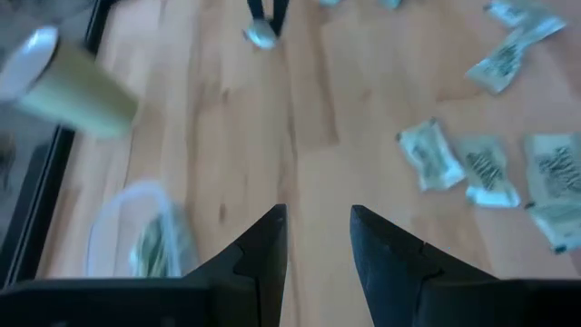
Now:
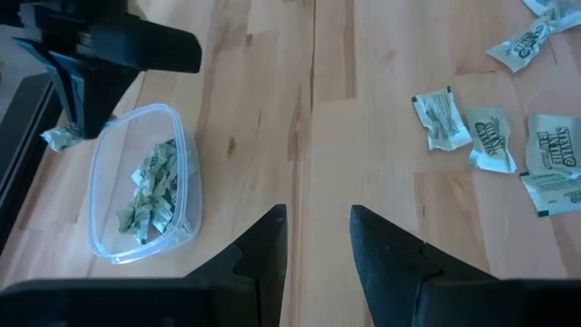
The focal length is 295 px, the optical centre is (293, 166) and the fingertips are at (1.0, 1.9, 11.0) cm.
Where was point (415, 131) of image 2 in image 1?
[404, 172]
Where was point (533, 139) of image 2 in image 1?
[532, 164]
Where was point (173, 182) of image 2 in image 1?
[166, 265]
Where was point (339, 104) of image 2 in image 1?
[323, 153]
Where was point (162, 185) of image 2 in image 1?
[157, 269]
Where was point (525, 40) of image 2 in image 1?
[503, 56]
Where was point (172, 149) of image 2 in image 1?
[161, 228]
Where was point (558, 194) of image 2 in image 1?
[573, 225]
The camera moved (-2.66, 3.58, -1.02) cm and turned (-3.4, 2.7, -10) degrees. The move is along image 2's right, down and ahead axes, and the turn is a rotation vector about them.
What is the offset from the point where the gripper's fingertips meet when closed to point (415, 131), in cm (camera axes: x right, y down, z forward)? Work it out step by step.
Match in image 1: (404, 172)
Lens distortion: small
With the camera's turn undone = (404, 172) rotated by (3.4, -2.7, 10) degrees = (387, 172)
Shift in y = 172 − 131 = 41 px
Pixels from centre = 172 − 166 = 6 px
Depth = (focal length × move down − pixels from centre × move ahead) ÷ shift = (295 × 3.58 − 6 × (-1.02)) ÷ 41 = (1056.1 − (-6.12)) ÷ 41 = 1062.22 ÷ 41 = 25.9 cm
Right of the camera = (x − centre x) × depth ÷ focal length = (415 − 293) × 25.9 ÷ 295 = 10.7 cm
Down from the camera = (y − centre y) × depth ÷ focal length = (131 − 166) × 25.9 ÷ 295 = -3.1 cm
From the fingertips = (right, down, depth) − fingertips = (10.7, -3.1, 25.9) − (1.0, 1.9, 11.0) = (9.7, -5.0, 14.9) cm
Between the fingers? no
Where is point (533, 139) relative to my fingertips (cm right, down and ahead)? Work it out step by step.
Match in image 1: (532, 164)
Lens distortion: small
With the camera's turn undone = (532, 164) rotated by (3.4, -2.7, 10) degrees = (508, 186)
Shift in y = 186 − 139 = 47 px
Pixels from centre = 186 − 166 = 20 px
Depth = (focal length × move down − pixels from centre × move ahead) ÷ shift = (295 × 3.58 − 20 × (-1.02)) ÷ 47 = (1056.1 − (-20.4)) ÷ 47 = 1076.5 ÷ 47 = 22.9 cm
Right of the camera ≈ 18.9 cm
Down from the camera ≈ -2.1 cm
From the fingertips = (right, down, depth) − fingertips = (18.9, -2.1, 22.9) − (1.0, 1.9, 11.0) = (17.9, -4.0, 11.9) cm
Between the fingers? no
